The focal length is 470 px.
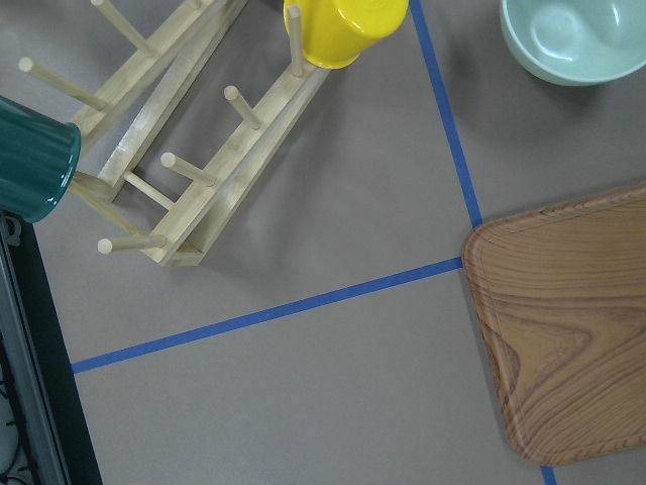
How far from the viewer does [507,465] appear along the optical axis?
16.14 inches

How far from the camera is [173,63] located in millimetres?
420

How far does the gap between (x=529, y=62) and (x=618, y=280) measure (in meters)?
0.196

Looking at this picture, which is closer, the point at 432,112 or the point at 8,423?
the point at 432,112

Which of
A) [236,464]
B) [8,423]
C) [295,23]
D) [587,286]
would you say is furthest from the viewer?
[8,423]

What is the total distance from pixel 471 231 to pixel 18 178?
1.127ft

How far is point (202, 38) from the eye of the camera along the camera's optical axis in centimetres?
41.6

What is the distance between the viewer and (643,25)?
1.222 feet

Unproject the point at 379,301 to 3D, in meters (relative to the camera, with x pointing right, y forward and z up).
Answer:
(0.050, 0.421, -0.050)

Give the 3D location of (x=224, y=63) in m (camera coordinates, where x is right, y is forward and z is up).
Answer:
(-0.091, 0.433, 0.168)

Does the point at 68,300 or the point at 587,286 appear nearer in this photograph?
the point at 587,286

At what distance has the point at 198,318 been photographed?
1.417 feet

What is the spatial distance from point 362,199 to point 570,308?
7.87 inches

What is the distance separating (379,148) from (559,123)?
0.159m

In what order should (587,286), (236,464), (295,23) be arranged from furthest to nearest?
(236,464) → (587,286) → (295,23)

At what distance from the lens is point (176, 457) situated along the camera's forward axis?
0.431 metres

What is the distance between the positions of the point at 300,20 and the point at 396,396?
0.312m

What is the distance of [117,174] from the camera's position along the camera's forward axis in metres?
0.422

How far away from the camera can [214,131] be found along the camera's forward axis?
43.3 cm

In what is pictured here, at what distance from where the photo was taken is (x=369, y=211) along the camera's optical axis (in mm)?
423

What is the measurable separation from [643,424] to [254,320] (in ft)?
1.127

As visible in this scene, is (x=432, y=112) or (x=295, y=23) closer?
(x=295, y=23)

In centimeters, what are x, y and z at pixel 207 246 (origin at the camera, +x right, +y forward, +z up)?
(-10.4, 41.9, -0.1)
